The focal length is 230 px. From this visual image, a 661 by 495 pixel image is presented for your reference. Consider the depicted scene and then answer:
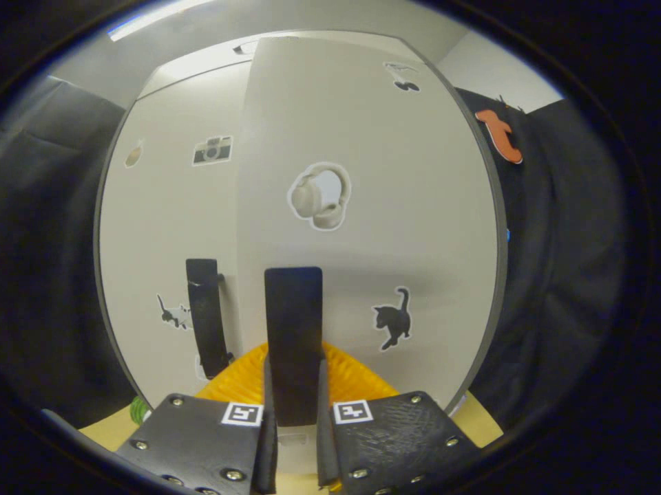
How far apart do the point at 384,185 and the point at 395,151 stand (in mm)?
39

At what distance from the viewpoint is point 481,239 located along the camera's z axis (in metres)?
0.171

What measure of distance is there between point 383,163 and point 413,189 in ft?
0.107

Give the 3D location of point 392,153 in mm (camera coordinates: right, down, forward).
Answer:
(53, -86, 160)

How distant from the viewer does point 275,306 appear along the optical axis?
0.363 feet

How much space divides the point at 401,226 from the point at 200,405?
169 millimetres

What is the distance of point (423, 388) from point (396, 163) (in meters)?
0.245

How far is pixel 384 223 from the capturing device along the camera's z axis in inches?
6.23

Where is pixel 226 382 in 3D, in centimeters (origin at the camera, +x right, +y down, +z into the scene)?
(-4.5, 7.2, 7.6)

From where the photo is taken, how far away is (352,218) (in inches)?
6.13

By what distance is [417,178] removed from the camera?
16.3 centimetres

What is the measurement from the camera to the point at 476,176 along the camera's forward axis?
169 mm

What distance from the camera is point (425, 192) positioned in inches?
6.45

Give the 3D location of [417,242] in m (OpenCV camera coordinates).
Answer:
(0.069, -0.005, 0.164)

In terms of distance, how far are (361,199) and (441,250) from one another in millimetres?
82

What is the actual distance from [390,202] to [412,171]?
0.040 metres

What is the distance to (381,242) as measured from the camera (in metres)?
0.158

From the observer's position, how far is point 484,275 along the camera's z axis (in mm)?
171
